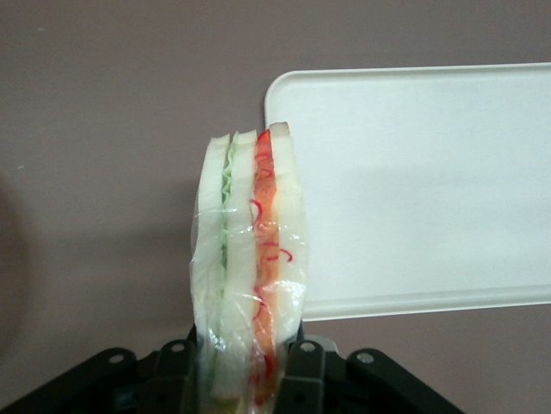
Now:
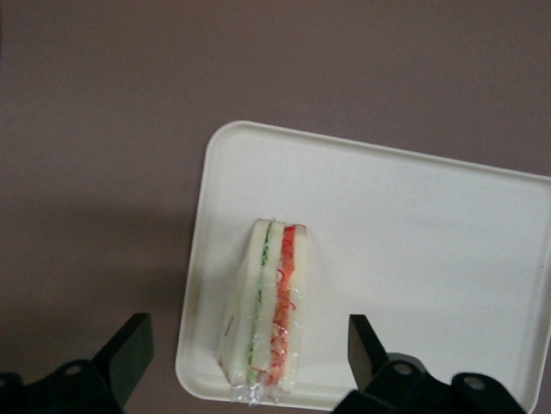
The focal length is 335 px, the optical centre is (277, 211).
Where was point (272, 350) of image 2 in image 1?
moved
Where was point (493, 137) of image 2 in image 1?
[523, 34]
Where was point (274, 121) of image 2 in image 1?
[316, 66]
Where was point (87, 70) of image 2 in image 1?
[148, 58]
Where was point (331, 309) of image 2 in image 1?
[399, 224]
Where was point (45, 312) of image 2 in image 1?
[159, 273]
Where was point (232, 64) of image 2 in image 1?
[270, 23]
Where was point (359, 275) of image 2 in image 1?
[419, 189]
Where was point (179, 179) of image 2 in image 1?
hidden
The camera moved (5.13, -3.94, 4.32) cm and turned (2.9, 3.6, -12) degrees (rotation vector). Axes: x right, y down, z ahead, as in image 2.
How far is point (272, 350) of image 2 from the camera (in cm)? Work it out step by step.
Match in image 1: it moved, so can't triangulate
Estimated depth ≈ 23.6 cm
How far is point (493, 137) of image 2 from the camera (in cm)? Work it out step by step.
Match in image 1: (523, 34)
Lens distortion: small
With the camera's turn undone = (523, 34) rotated by (-2.9, -3.6, 12) degrees = (515, 111)
Parallax in y = 111 − 137 = -26 px
Pixels from centre = 111 − 211 = -100 px
Depth = (focal length × move down − pixels from centre × move ahead) / parallax = (335 × (-3.94) − (-100) × 4.32) / (-26) = (-1319.9 − (-432)) / (-26) = -887.9 / (-26) = 34.1 cm
